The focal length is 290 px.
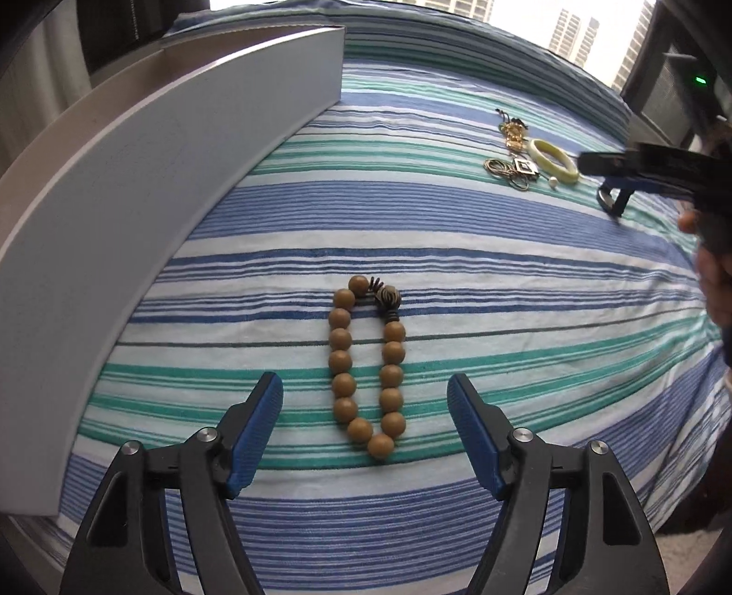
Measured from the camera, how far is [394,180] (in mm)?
206

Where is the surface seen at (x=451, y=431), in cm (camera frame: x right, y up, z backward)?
(4.2, -6.4, -12.3)

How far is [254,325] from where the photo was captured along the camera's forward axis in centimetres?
14.0

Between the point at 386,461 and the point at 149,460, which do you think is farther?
the point at 386,461

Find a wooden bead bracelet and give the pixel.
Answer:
[368,363]

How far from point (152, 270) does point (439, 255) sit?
0.18 m

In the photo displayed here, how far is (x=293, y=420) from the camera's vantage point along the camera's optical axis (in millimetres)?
120

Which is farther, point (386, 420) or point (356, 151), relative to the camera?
point (356, 151)

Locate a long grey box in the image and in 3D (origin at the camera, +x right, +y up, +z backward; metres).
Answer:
[134,182], at (-0.118, 0.060, -0.102)

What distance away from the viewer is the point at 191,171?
0.462ft

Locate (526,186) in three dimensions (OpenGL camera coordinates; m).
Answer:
(0.156, 0.109, -0.232)

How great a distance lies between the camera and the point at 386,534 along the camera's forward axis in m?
0.10

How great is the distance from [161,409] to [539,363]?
8.29 inches

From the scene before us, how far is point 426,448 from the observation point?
119 millimetres

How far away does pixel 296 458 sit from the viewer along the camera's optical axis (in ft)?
0.36

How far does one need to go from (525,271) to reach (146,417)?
249 mm

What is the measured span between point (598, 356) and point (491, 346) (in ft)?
0.31

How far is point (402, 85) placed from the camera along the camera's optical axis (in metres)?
0.33

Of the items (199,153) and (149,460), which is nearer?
(149,460)
